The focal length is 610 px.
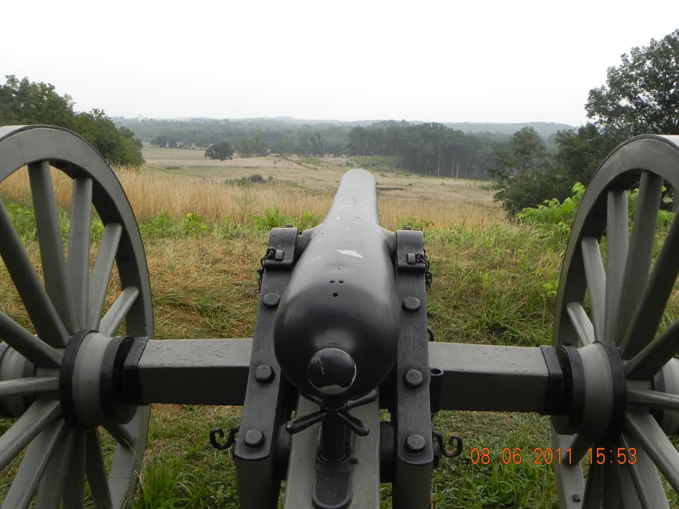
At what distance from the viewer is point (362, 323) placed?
128cm

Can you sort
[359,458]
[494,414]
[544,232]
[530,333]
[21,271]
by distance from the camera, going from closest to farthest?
[359,458] → [21,271] → [494,414] → [530,333] → [544,232]

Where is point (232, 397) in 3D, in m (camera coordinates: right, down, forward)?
(-0.36, 0.49, 2.05)

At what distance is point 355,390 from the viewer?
1.34 m

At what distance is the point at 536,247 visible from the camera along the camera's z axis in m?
5.36

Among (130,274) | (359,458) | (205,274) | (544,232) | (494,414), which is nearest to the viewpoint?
(359,458)

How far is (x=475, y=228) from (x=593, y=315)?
4.21 meters

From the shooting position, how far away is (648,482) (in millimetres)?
1820

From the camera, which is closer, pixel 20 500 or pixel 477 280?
pixel 20 500

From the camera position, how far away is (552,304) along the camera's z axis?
4273 mm

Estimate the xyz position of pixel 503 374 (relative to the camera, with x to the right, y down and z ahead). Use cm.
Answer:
(54, 39, 199)

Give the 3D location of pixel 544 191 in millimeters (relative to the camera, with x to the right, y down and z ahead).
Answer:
(9975, -3088, 29656)

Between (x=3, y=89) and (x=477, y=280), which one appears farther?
(x=3, y=89)

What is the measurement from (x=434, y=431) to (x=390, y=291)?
497mm

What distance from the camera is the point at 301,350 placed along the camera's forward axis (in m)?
1.29

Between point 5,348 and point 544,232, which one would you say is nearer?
point 5,348

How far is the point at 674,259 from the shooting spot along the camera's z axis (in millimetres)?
1738

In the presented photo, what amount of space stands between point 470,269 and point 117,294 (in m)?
2.67

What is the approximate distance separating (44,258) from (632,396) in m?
1.98

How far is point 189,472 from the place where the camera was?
2.79 m

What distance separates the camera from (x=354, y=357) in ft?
4.19

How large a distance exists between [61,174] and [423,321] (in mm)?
9208

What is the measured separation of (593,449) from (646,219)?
0.84 m
